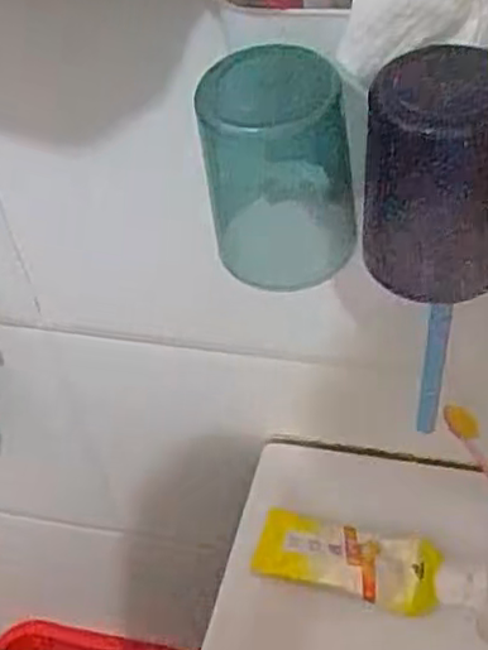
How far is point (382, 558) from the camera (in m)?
0.532
